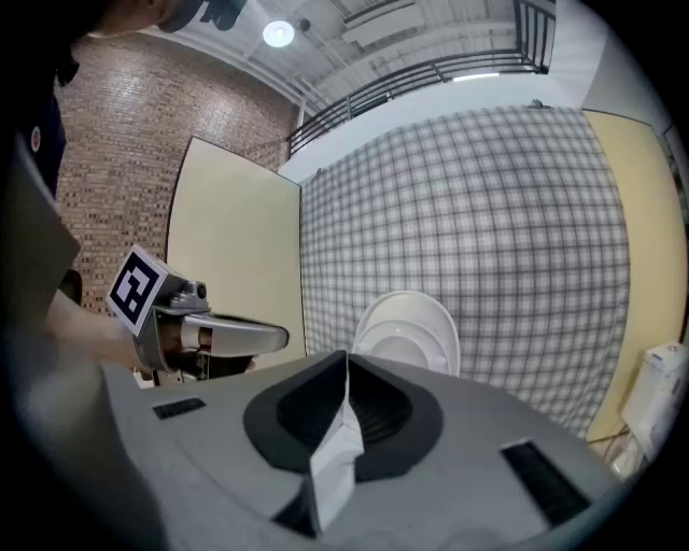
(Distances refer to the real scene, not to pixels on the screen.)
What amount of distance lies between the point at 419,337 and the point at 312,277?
78.8cm

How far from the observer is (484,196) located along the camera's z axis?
48.0cm

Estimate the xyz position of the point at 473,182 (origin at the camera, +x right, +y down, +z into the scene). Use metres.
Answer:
(0.504, -0.359, 0.497)

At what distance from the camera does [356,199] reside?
82.6cm

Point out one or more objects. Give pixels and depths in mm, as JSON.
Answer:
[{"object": "lid", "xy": [408, 305], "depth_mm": 495}]

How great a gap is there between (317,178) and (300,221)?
1.189 feet

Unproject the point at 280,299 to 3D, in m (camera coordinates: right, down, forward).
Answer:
(-0.459, 0.189, 1.081)

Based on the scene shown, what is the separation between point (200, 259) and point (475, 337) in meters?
1.302

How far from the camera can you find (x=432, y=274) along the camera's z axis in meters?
0.640

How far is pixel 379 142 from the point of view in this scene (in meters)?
0.702

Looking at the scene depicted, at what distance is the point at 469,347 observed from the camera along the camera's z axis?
559 mm

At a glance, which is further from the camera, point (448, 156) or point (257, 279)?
point (257, 279)

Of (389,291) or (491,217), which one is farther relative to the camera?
(389,291)

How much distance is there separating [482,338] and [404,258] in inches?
19.18

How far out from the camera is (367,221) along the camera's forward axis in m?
0.800

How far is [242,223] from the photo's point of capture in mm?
837

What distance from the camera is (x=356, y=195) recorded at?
82.3 centimetres

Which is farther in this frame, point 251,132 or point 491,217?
point 251,132
